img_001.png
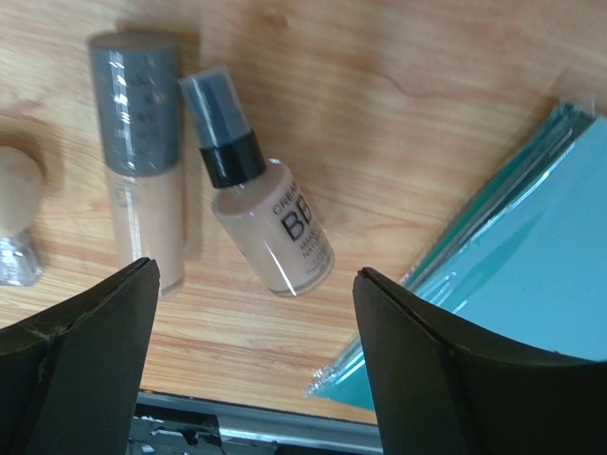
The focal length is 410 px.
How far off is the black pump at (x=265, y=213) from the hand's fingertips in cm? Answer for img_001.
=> 2.2cm
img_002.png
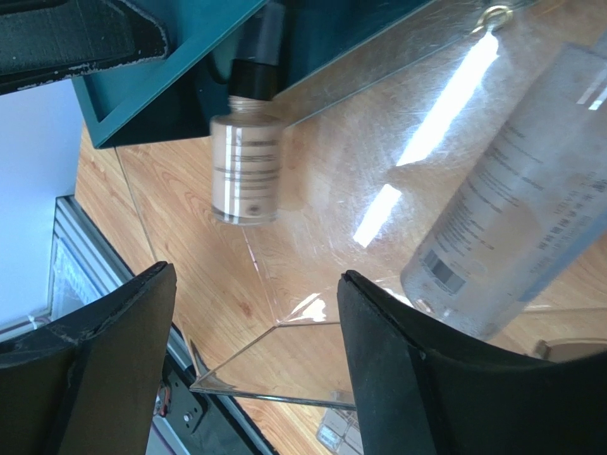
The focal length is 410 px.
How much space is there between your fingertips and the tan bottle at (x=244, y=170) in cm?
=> 8.7cm
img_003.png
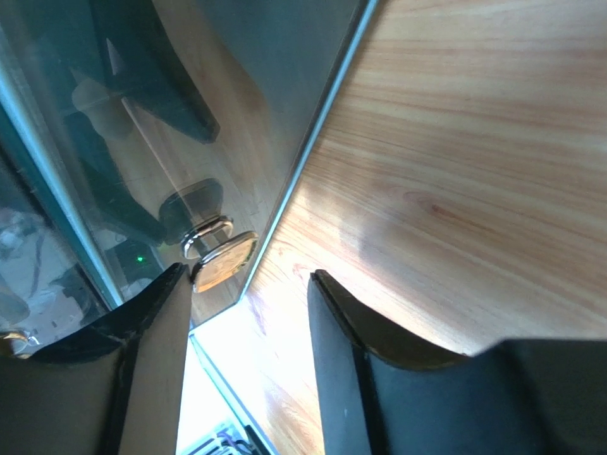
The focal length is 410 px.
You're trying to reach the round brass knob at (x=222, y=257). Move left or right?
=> Left
